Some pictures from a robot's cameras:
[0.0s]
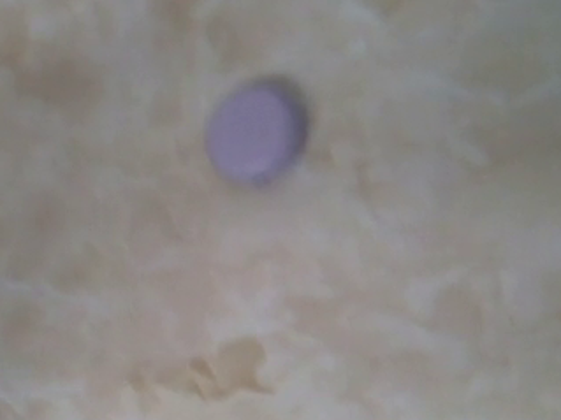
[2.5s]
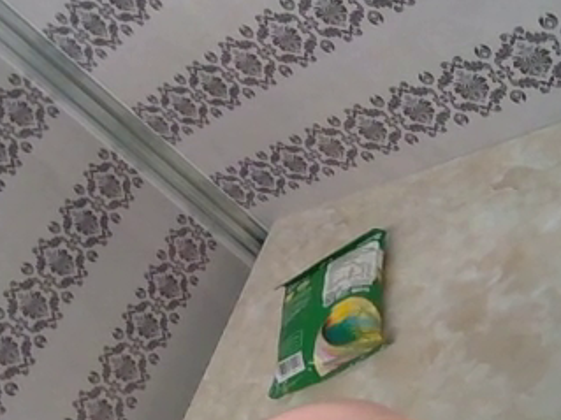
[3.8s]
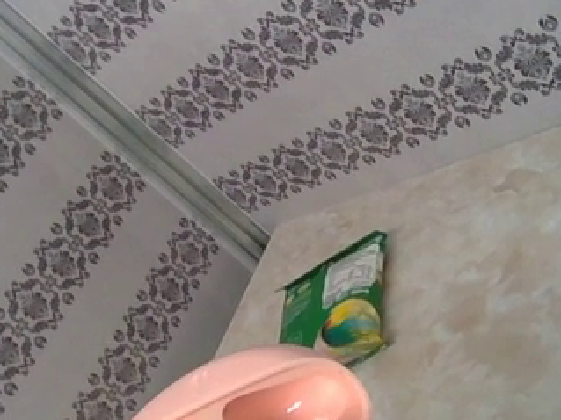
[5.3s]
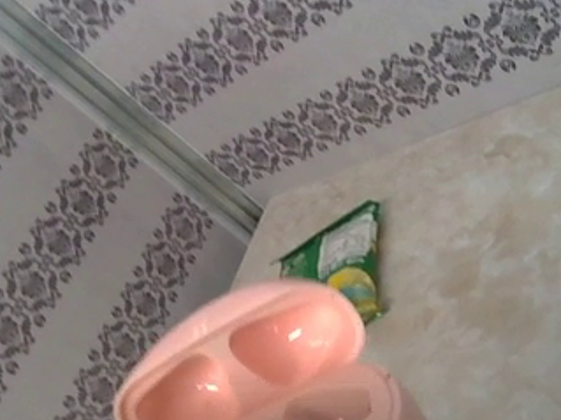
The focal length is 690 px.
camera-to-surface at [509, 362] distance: 49 centimetres
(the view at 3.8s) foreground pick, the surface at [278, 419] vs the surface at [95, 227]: The surface at [278, 419]
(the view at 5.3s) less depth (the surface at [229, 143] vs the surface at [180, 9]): The surface at [180, 9]
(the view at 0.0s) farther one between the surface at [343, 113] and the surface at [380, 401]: The surface at [343, 113]
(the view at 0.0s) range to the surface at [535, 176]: 29 centimetres
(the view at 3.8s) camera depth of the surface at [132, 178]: 87 centimetres
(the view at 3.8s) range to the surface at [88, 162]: 84 centimetres
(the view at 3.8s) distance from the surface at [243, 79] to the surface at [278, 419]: 66 centimetres
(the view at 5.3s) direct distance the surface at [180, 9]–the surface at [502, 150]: 35 centimetres
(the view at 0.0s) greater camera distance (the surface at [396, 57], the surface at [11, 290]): The surface at [11, 290]
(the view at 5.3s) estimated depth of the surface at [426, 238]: 64 centimetres
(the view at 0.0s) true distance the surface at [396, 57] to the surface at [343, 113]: 4 centimetres
